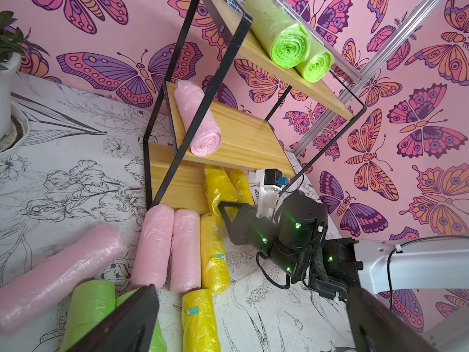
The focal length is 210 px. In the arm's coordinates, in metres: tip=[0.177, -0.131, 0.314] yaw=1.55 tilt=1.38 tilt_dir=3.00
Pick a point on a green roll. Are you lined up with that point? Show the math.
Green roll: at (283, 36)
Spot straight below the gripper: below the picture
Error right in the picture ≈ -0.004 m
Error up in the picture ≈ 0.260 m
Picture right, in the arm's axes = (cos(yaw), sin(yaw)) = (cos(1.55), sin(1.55)) = (0.021, 1.000)
Picture up, in the arm's axes = (-sin(yaw), cos(yaw)) = (-1.000, 0.021)
Move = error right × picture right + error up × picture up = -0.004 × (0.021, 1.000) + 0.260 × (-1.000, 0.021) = (-0.260, 0.001) m
Goal = tip + move = (0.177, -0.131) + (-0.260, 0.001) = (-0.083, -0.130) m
Length of the move = √((-0.260)² + 0.001²) = 0.260 m
Lined up (within 0.02 m)? 0.260 ≥ 0.02, so no
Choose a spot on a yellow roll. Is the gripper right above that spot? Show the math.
Yellow roll: at (198, 321)
Spot straight below the gripper: below the picture
Error right in the picture ≈ 0.071 m
Error up in the picture ≈ 0.077 m
Picture right, in the arm's axes = (cos(yaw), sin(yaw)) = (cos(1.55), sin(1.55)) = (0.021, 1.000)
Picture up, in the arm's axes = (-sin(yaw), cos(yaw)) = (-1.000, 0.021)
Move = error right × picture right + error up × picture up = 0.071 × (0.021, 1.000) + 0.077 × (-1.000, 0.021) = (-0.076, 0.073) m
Goal = tip + move = (0.177, -0.131) + (-0.076, 0.073) = (0.101, -0.058) m
Length of the move = √((-0.076)² + 0.073²) = 0.105 m
Lined up (within 0.02 m)? 0.105 ≥ 0.02, so no
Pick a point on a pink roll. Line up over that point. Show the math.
Pink roll: at (33, 294)
Spot straight below the gripper: below the picture
Error right in the picture ≈ -0.132 m
Error up in the picture ≈ 0.066 m
Picture right, in the arm's axes = (cos(yaw), sin(yaw)) = (cos(1.55), sin(1.55)) = (0.021, 1.000)
Picture up, in the arm's axes = (-sin(yaw), cos(yaw)) = (-1.000, 0.021)
Move = error right × picture right + error up × picture up = -0.132 × (0.021, 1.000) + 0.066 × (-1.000, 0.021) = (-0.069, -0.131) m
Goal = tip + move = (0.177, -0.131) + (-0.069, -0.131) = (0.108, -0.262) m
Length of the move = √((-0.069)² + (-0.131)²) = 0.148 m
Lined up to begin with (within 0.02 m)? 0.148 ≥ 0.02, so no
